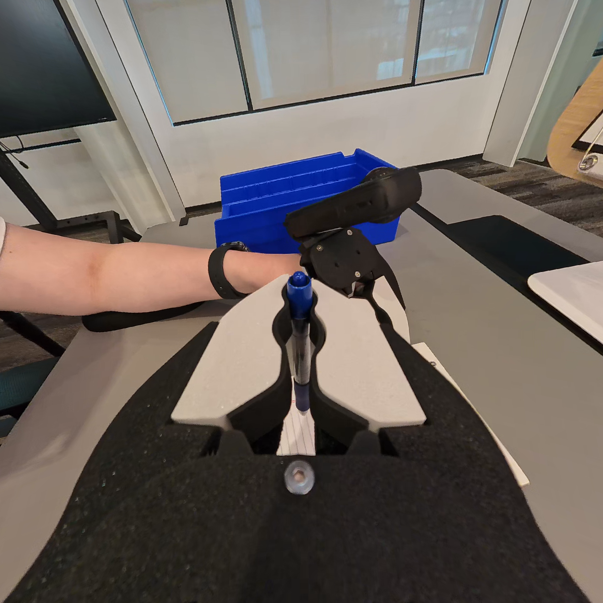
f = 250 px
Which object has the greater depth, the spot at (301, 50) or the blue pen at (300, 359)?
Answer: the spot at (301, 50)
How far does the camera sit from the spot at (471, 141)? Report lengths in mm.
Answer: approx. 2699 millimetres
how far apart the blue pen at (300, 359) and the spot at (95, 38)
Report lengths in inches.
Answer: approx. 101 inches
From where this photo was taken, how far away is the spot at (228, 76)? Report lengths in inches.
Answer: approx. 82 inches
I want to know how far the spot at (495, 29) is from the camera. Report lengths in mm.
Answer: approx. 2182 millimetres
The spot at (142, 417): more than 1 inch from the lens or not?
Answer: yes
